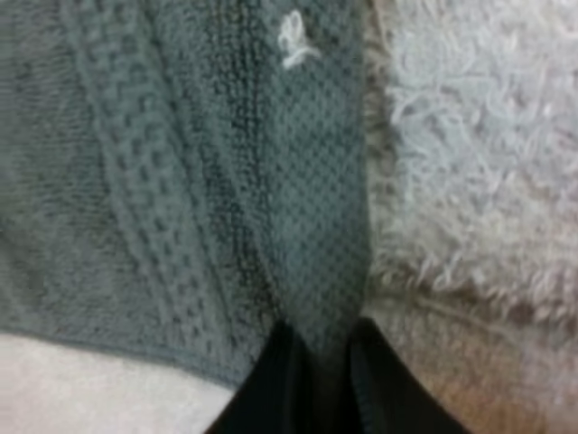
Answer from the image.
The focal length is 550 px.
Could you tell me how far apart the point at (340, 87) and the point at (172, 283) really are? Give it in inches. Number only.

2.9

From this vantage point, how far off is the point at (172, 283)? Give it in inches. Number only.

5.7

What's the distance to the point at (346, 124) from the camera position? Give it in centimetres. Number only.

9.9

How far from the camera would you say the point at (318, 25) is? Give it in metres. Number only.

0.093

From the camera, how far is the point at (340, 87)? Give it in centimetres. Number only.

9.7

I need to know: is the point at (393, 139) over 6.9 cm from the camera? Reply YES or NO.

YES

